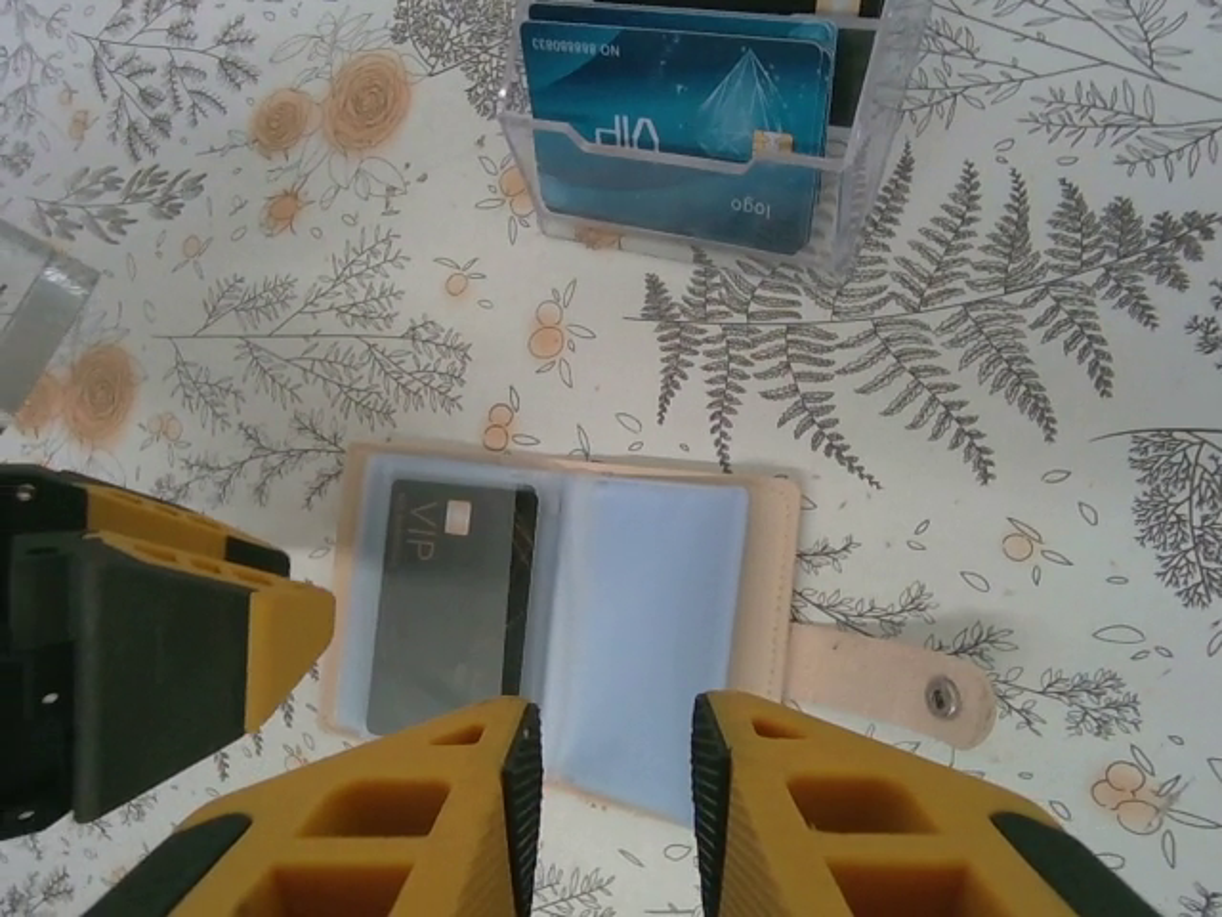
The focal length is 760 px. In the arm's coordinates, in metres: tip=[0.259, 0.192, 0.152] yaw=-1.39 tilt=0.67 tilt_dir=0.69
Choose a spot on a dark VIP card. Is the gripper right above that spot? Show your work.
Dark VIP card: pixel (461, 543)
Where the gripper would land: (786, 620)
Gap right in the image: about -0.109 m
Gap up in the image: about 0.024 m
Image right, in the arm's axes = (cos(yaw), sin(yaw)) = (cos(-1.39), sin(-1.39)) = (0.180, -0.984)
Image up, in the arm's axes = (-sin(yaw), cos(yaw)) = (0.984, 0.180)
Move = gap right * image right + gap up * image up = -0.109 * (0.180, -0.984) + 0.024 * (0.984, 0.180) = (0.004, 0.112) m
New position = tip + move = (0.259, 0.192) + (0.004, 0.112) = (0.263, 0.304) m
Distance to move = sqrt(0.004^2 + 0.112^2) = 0.112 m
Lined up (within 0.02 m)? 0.112 >= 0.02, so no
